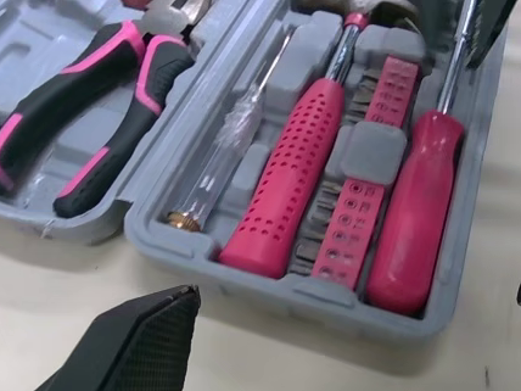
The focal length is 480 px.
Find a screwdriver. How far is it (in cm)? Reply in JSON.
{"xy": [231, 143], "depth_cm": 19.5}
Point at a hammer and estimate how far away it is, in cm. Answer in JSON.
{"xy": [258, 246], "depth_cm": 17.0}
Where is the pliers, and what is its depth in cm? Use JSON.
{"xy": [152, 42], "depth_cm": 21.9}
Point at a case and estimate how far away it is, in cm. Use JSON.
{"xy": [10, 42], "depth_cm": 23.4}
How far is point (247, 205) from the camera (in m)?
0.191
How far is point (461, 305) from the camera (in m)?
0.171
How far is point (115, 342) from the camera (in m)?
0.067
